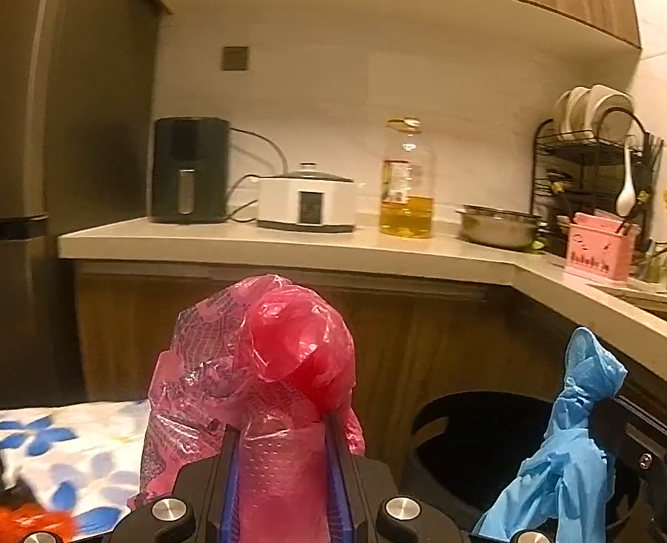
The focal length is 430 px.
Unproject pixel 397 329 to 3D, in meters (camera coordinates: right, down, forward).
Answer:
(0.136, 0.120, 0.898)

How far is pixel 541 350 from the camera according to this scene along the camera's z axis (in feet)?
2.482

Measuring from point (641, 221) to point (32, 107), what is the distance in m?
1.552

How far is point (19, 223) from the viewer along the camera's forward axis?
67.6cm

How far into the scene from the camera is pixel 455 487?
42.1 centimetres

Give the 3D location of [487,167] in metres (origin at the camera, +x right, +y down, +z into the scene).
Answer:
(0.531, -0.362, 1.395)

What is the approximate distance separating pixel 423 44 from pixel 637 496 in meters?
1.416

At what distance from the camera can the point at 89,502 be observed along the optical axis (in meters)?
0.280

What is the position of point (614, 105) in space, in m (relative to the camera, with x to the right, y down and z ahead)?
(0.810, -0.494, 0.983)

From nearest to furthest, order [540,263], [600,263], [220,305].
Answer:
[220,305], [600,263], [540,263]

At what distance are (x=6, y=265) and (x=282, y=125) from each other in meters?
0.922

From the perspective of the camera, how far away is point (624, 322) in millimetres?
485

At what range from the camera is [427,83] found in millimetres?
1335

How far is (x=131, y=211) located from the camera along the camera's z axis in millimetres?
1190

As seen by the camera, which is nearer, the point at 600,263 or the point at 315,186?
the point at 600,263

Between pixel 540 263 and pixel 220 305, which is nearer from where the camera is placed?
pixel 220 305

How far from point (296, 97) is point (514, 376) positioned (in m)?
1.036

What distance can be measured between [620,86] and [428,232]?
2.957 feet

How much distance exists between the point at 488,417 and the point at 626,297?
58.3 centimetres

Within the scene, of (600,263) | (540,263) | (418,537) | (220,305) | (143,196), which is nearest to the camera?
(418,537)

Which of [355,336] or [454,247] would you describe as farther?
[454,247]

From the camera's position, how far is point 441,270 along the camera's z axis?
0.866m

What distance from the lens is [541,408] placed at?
1.350 feet
